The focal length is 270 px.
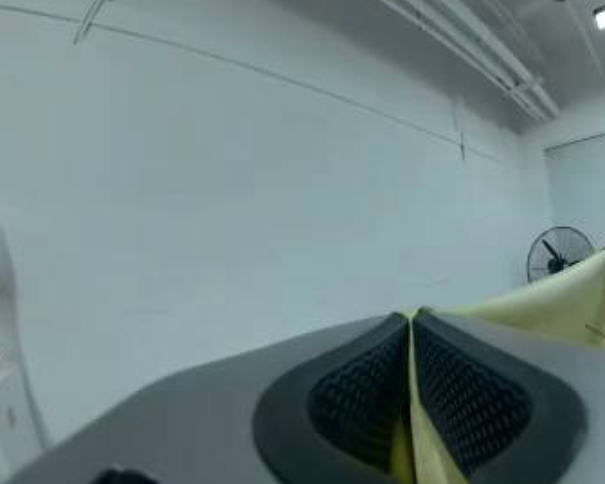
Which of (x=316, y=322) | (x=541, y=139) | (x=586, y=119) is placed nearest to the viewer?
(x=316, y=322)

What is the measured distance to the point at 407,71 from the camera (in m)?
1.59

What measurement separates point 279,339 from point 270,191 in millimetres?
635

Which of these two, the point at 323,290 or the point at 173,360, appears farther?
the point at 323,290

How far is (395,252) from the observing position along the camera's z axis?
1.47m

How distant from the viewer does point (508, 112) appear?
220.5 centimetres

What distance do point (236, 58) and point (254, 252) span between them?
0.89m

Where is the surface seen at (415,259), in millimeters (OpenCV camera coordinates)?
(655, 126, 1531)

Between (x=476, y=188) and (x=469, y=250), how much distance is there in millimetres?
542

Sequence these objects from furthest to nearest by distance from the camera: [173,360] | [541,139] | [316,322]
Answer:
1. [541,139]
2. [316,322]
3. [173,360]

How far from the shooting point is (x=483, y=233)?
182.7cm

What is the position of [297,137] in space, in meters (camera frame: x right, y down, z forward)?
(-0.039, -0.494, 1.266)

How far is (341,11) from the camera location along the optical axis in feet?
4.50

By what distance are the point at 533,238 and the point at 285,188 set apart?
261.6 cm

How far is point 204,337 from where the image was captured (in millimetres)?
1103

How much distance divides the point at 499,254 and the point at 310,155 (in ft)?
5.98

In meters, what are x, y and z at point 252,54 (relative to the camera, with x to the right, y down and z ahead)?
(-0.297, -0.879, 1.170)

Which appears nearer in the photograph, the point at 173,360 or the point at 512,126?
the point at 173,360

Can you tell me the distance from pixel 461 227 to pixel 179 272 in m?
1.73

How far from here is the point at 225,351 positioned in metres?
1.13

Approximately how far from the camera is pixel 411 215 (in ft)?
5.04

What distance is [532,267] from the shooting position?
6.285 feet

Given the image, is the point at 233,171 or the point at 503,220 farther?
the point at 503,220
